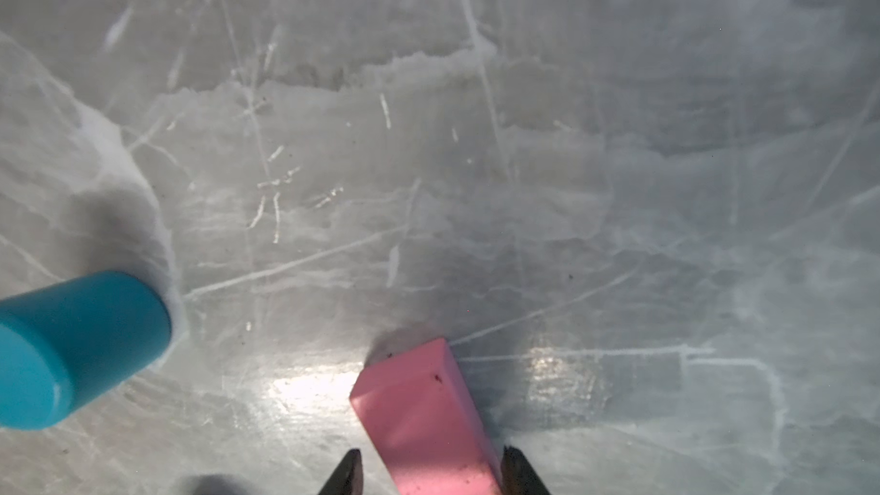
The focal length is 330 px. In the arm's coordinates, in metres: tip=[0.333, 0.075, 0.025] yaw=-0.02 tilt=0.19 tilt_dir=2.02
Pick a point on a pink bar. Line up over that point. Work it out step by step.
Pink bar: pixel (410, 396)
Going straight down, the gripper lands at: (430, 466)
Offset right in the picture: about -0.005 m
Offset up in the picture: about 0.023 m
Picture right, in the arm's axes = (cos(yaw), sin(yaw)) = (cos(-0.02), sin(-0.02)) = (1.000, -0.020)
Picture up, in the arm's axes = (-sin(yaw), cos(yaw)) = (0.020, 1.000)
Move = offset right * picture right + offset up * picture up = -0.005 * (1.000, -0.020) + 0.023 * (0.020, 1.000) = (-0.005, 0.023) m
Goal = tip + move = (0.333, 0.075) + (-0.005, 0.023) = (0.328, 0.098) m
Length of the move = sqrt((-0.005)^2 + 0.023^2) = 0.024 m
Lined up before the move (within 0.02 m)? 0.024 >= 0.02, so no
